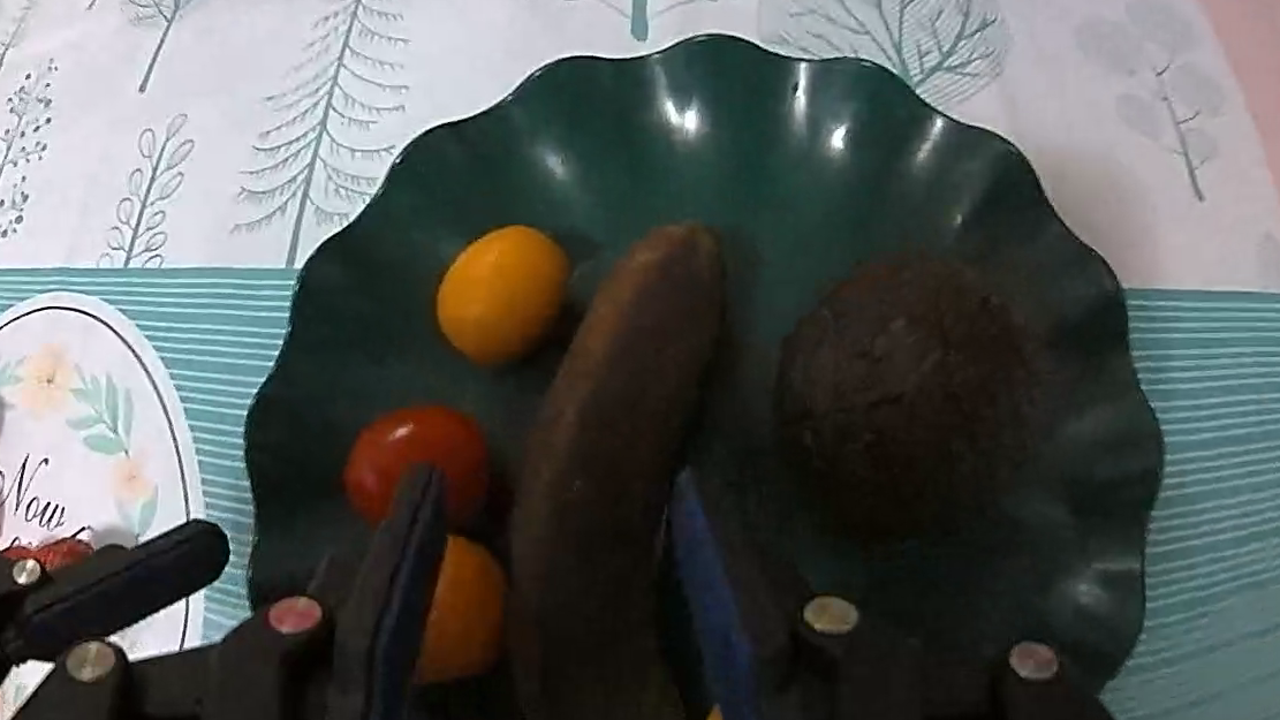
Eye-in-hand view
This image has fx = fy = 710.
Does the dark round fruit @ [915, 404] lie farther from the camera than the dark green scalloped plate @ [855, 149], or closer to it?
closer
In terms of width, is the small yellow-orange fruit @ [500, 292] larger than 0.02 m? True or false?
true
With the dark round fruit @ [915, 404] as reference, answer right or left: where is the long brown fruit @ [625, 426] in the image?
left
